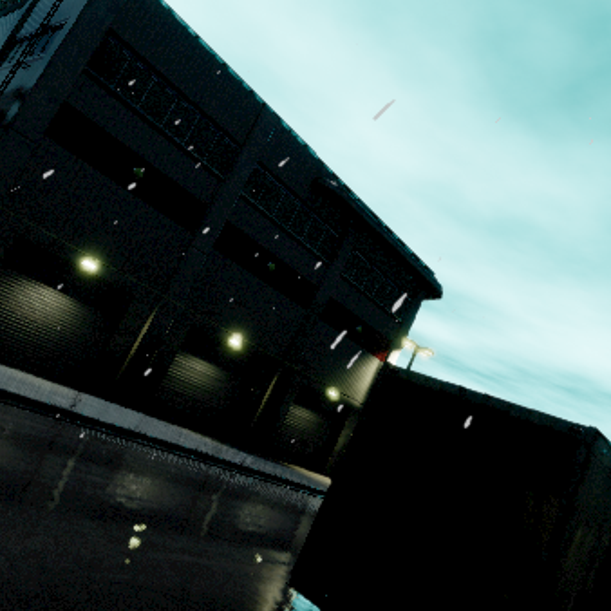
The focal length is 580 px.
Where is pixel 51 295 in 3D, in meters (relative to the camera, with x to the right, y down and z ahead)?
(-9.50, -0.33, 23.24)

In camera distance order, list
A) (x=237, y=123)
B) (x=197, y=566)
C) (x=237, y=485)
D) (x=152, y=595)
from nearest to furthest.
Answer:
(x=152, y=595) < (x=197, y=566) < (x=237, y=485) < (x=237, y=123)

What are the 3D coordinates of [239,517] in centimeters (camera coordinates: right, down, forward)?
(-163, 552, 1511)

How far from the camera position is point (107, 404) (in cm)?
2404

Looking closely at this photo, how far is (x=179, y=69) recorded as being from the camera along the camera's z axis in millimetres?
24591

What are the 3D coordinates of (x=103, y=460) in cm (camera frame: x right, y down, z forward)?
(-496, 391, 1509)

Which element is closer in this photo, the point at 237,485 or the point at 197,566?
the point at 197,566

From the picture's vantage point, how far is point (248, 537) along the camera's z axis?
44.1 feet

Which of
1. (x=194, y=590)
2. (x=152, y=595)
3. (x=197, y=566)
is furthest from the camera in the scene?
(x=197, y=566)

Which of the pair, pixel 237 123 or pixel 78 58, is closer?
pixel 78 58

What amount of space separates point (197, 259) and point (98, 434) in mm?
10282

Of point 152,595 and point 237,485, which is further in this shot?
point 237,485

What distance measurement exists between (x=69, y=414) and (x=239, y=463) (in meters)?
7.35

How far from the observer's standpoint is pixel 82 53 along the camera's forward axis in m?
21.9

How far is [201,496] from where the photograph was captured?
1576cm

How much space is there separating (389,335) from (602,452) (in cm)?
3136

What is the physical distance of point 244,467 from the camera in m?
23.3

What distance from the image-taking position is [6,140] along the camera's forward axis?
68.4 feet

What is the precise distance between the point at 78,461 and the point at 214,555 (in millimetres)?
4564

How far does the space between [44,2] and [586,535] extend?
1190 inches

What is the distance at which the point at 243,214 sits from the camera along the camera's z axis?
27.8 metres

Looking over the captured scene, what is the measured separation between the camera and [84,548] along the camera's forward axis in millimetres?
8763

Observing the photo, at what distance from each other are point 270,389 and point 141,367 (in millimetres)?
7449
